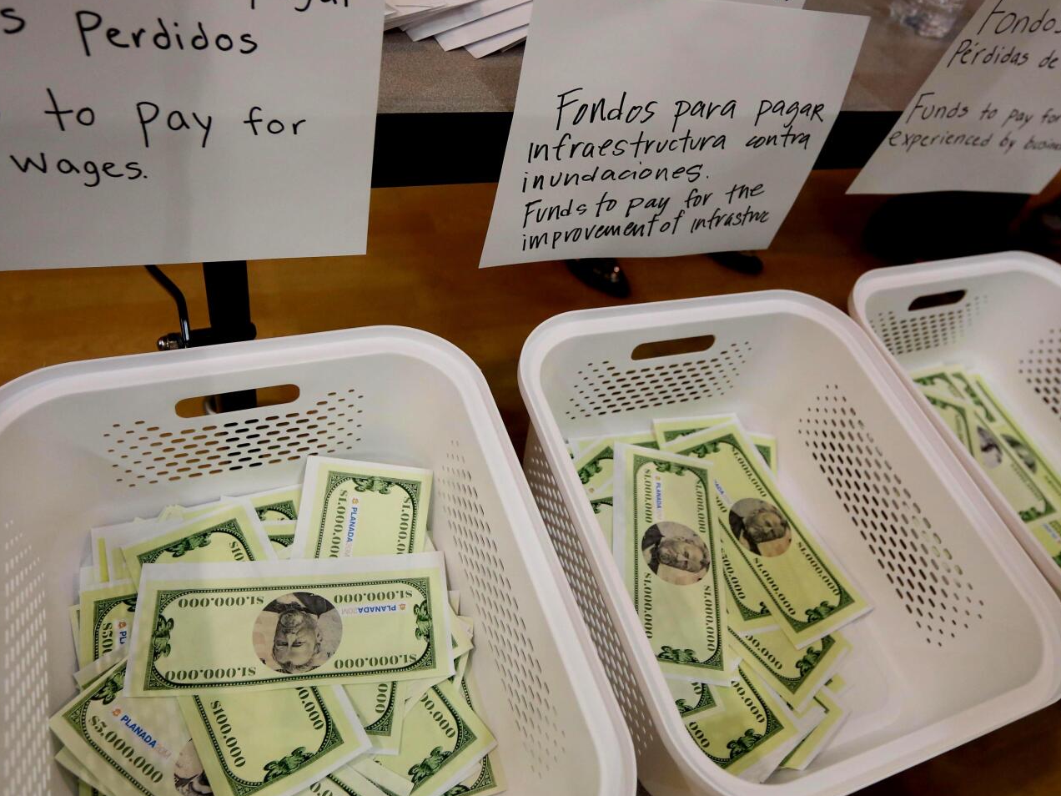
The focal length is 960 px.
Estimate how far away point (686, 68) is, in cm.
60.3
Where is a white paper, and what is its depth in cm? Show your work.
Position in the image: (665, 124)
Edge pixels: (498, 188), (858, 47)
Span in the image = sqrt((858 - 498)^2 + (188 - 47)^2) = 387 px
Actual span ≈ 25.5 cm
Distance = focal length * actual span / span in the image = 960 * 25.5 / 387 = 63.3 cm
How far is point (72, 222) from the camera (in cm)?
53.1
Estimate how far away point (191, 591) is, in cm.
68.9
